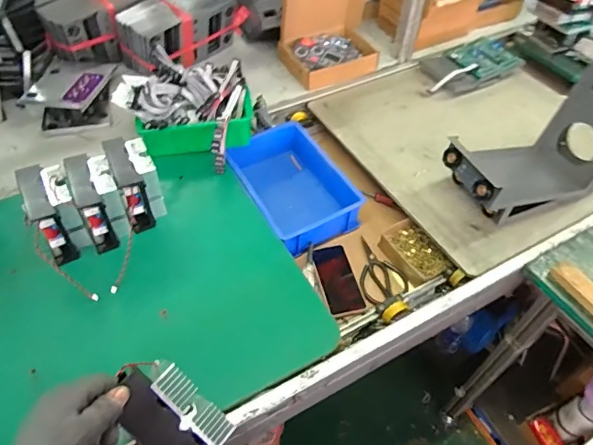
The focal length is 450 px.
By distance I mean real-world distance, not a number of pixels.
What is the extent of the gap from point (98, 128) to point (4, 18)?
0.337 metres

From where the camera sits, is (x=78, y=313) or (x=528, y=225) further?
(x=528, y=225)

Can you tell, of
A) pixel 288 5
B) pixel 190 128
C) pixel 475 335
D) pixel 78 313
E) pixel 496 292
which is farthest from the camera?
pixel 475 335

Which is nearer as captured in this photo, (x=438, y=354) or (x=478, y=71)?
(x=478, y=71)

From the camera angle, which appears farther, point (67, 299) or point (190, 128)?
point (190, 128)

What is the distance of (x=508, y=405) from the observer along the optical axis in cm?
127.2

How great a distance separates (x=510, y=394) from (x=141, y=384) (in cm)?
119.3

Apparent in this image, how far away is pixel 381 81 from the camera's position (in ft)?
3.837

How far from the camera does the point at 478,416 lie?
4.284 feet

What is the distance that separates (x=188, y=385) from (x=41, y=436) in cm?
13.1

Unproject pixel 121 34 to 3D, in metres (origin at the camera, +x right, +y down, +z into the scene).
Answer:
(-0.436, -0.470, 1.121)

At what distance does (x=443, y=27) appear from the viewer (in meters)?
1.211

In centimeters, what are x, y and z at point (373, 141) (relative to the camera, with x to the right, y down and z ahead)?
(17.7, -18.7, 103.6)

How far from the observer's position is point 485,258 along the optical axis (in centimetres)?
82.2

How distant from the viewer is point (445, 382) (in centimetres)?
136.1

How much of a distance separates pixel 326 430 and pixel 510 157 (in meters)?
0.903

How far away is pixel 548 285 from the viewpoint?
31.01 inches

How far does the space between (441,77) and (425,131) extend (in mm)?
204

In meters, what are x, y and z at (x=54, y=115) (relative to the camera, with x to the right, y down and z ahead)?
(-0.548, -0.243, 1.016)

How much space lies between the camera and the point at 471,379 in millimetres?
1135

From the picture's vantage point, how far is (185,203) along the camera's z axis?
915 millimetres

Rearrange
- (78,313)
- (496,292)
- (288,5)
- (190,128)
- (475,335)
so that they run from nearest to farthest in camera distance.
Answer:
(78,313) < (496,292) < (190,128) < (288,5) < (475,335)

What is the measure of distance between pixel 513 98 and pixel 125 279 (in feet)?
3.168
